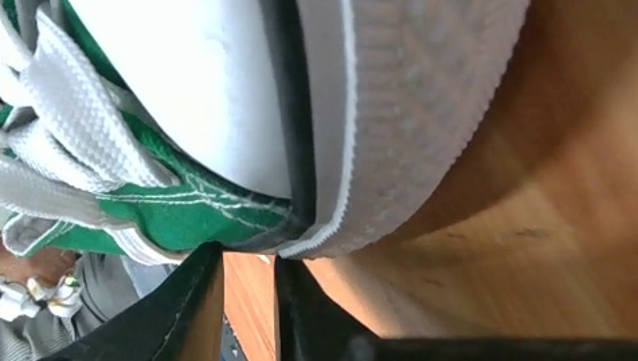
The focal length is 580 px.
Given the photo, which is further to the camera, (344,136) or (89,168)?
(89,168)

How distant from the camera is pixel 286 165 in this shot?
0.237 feet

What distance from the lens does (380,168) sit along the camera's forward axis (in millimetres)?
70

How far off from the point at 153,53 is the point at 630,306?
0.217 feet

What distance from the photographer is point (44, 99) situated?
0.284 ft

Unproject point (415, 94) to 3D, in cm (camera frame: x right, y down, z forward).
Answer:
(1.0, -0.9, 6.1)

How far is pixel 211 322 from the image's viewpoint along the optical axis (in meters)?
0.13

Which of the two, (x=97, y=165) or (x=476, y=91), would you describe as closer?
(x=476, y=91)

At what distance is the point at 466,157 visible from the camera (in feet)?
0.30

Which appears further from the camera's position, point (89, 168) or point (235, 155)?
point (89, 168)

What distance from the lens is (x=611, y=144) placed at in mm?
68

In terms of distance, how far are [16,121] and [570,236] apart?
0.10 meters

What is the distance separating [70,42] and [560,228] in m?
0.07

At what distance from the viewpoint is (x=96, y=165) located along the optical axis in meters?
0.09

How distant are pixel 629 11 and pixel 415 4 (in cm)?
2.3

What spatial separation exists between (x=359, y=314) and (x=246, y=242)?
50 millimetres

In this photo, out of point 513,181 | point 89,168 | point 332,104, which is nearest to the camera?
point 332,104

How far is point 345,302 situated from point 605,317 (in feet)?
0.28

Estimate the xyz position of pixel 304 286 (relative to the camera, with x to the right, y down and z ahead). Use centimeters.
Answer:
(-0.3, 2.0, 11.1)

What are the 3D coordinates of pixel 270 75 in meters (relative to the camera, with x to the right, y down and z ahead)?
(-0.005, -0.011, 0.061)

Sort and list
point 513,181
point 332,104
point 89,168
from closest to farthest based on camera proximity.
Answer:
point 332,104 → point 513,181 → point 89,168

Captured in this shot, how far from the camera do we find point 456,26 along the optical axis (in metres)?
0.06

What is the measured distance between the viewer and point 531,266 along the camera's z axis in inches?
3.43
